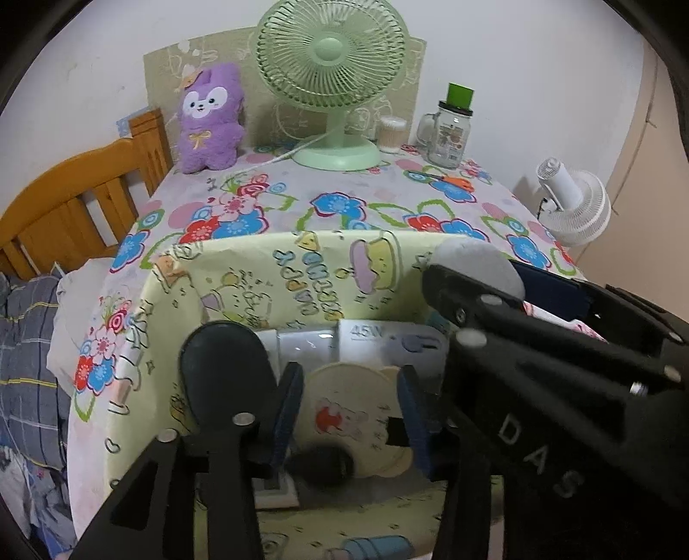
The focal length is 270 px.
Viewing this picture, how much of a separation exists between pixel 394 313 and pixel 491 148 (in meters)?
0.709

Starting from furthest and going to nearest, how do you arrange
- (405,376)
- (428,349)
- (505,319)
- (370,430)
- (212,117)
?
1. (212,117)
2. (428,349)
3. (370,430)
4. (405,376)
5. (505,319)

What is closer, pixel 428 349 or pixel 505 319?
pixel 505 319

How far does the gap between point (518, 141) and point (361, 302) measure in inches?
31.61

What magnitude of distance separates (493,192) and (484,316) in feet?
1.639

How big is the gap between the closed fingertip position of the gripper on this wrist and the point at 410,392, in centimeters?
4.7

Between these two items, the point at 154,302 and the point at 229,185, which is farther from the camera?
the point at 229,185

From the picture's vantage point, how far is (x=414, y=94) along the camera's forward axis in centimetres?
45.5

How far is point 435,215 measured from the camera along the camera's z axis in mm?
346

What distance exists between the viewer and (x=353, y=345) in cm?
17.0

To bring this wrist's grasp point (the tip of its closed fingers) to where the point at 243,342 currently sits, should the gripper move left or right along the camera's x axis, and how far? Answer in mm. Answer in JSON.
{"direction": "left", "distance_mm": 60}

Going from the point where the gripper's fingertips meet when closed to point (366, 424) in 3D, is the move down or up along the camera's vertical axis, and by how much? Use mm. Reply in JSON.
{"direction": "down", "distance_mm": 35}

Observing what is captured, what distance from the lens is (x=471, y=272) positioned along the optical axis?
0.354 ft

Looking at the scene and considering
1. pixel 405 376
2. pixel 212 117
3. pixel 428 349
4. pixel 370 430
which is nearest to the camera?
pixel 405 376

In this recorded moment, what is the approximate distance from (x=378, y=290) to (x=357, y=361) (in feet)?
0.159

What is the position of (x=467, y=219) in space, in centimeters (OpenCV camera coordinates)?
(18.0, -12.2, 35.3)

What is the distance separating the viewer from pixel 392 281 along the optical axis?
0.558ft

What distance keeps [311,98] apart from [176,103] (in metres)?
0.328

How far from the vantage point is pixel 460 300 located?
0.085 meters

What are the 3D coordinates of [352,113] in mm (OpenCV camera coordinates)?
(12, -413, 479)

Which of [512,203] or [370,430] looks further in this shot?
[512,203]

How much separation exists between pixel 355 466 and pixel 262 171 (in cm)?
44.0

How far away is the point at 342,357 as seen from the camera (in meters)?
0.165

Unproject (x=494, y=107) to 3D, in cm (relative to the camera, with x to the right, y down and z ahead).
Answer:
(39.2, -51.6, 48.3)

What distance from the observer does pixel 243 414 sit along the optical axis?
0.256 feet

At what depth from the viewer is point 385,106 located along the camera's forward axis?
47.4 cm

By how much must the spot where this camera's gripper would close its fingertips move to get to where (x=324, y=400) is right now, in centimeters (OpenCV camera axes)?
(-1.3, 2.3, 1.7)
